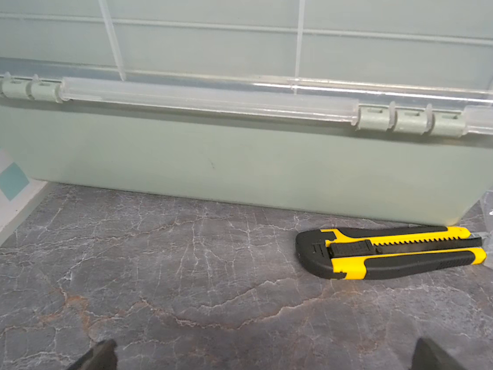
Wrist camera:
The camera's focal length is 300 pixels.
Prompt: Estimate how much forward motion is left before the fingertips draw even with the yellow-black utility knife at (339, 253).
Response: Roughly 109 millimeters ahead of the tips.

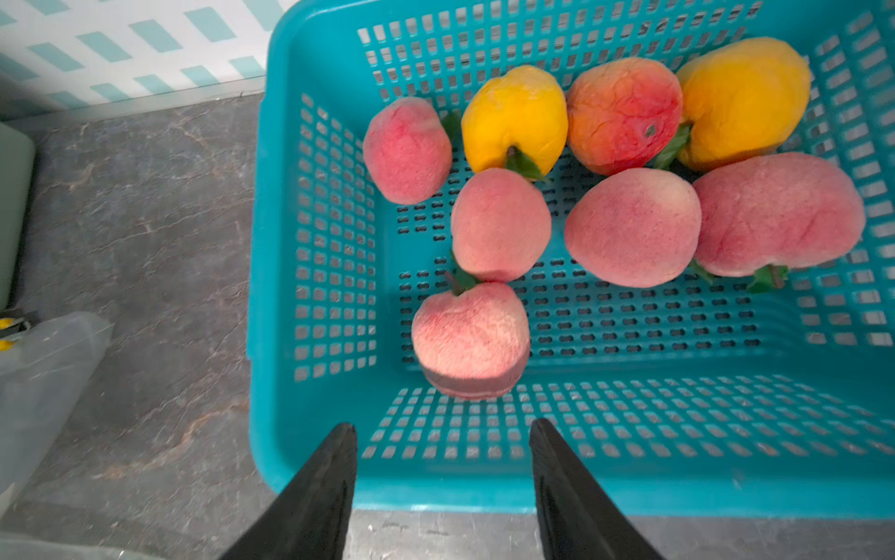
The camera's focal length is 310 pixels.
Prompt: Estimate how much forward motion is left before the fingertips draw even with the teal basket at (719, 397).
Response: Roughly 70 millimeters ahead of the tips.

